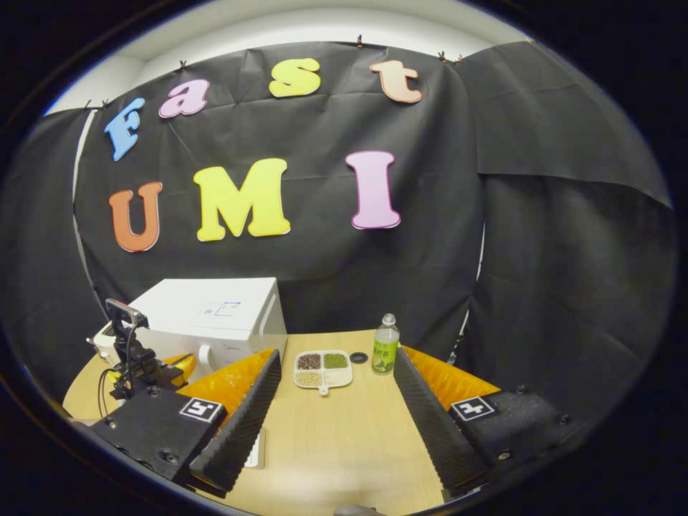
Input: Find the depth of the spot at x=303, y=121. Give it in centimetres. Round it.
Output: 69 centimetres from the camera.
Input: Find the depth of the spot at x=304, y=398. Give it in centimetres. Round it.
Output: 48 centimetres from the camera.
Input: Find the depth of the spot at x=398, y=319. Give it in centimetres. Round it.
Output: 94 centimetres from the camera.
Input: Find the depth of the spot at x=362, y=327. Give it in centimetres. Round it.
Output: 94 centimetres from the camera.
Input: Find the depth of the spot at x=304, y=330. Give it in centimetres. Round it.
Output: 91 centimetres from the camera.
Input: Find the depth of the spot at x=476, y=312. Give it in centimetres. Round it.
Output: 86 centimetres from the camera.
